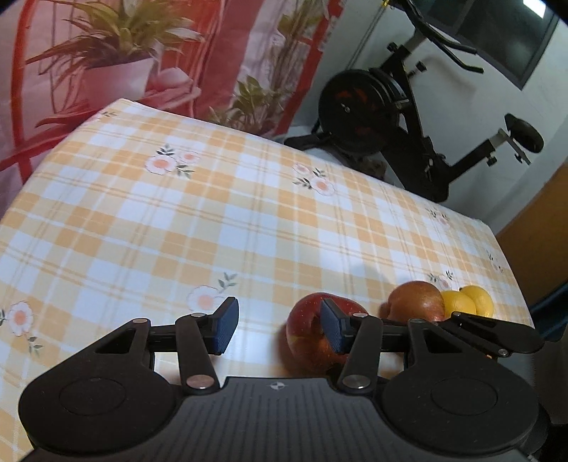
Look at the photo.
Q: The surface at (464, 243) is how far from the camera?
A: Measured from the camera, the surface at (464, 243) is 0.422 m away.
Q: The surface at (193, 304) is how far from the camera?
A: Measured from the camera, the surface at (193, 304) is 0.201 m away.
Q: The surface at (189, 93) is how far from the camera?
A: Measured from the camera, the surface at (189, 93) is 0.509 m away.
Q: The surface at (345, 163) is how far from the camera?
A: Measured from the camera, the surface at (345, 163) is 1.414 m away.
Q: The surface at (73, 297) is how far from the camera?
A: Measured from the camera, the surface at (73, 297) is 0.163 m away.
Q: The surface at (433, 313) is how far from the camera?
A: Measured from the camera, the surface at (433, 313) is 0.209 m away.
